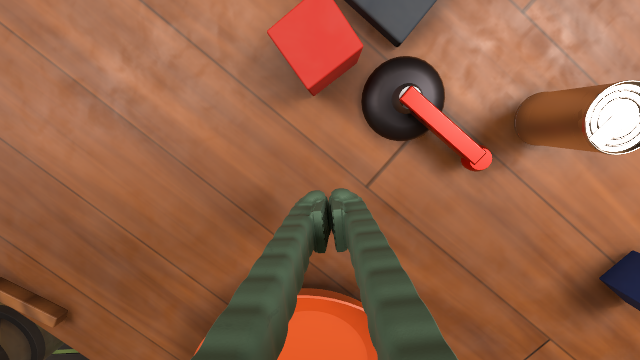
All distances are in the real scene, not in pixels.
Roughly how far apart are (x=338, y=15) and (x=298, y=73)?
0.056 m

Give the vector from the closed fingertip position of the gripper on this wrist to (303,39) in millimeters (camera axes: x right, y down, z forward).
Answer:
(-22, -148, 4)

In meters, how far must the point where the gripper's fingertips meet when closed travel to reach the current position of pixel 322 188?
0.104

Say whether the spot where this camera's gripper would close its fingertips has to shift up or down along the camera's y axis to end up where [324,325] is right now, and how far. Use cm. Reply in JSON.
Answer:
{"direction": "down", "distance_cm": 16.1}

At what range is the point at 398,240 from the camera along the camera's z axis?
0.343 metres

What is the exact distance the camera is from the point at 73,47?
314mm

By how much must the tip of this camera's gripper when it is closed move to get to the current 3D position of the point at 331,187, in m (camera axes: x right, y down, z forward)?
(0.005, -0.020, 0.102)

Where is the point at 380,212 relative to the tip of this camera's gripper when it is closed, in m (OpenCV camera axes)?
(0.065, 0.010, 0.105)

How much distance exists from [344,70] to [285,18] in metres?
0.079

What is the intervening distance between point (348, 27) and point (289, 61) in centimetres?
5.6

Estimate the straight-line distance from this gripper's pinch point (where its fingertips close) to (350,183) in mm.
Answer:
106

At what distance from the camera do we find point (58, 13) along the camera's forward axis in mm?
308

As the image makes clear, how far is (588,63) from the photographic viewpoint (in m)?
0.292

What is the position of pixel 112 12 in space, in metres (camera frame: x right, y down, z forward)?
(-0.227, -0.183, 0.305)

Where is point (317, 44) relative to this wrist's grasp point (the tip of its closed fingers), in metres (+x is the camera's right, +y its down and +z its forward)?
(-0.010, -0.144, 0.004)

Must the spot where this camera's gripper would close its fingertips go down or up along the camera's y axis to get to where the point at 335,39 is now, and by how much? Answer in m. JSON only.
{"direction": "up", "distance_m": 0.147}

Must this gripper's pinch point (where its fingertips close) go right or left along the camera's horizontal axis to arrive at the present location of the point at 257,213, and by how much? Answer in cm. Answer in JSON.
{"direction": "left", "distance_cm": 8.6}

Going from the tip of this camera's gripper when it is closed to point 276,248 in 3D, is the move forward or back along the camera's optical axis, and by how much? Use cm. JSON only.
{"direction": "back", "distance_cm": 8.5}

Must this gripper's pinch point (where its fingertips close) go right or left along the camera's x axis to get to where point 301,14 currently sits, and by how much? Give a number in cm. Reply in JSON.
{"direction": "left", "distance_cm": 2.4}

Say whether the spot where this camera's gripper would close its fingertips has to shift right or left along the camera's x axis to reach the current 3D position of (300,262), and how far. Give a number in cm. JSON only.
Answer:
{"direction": "left", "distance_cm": 1.9}
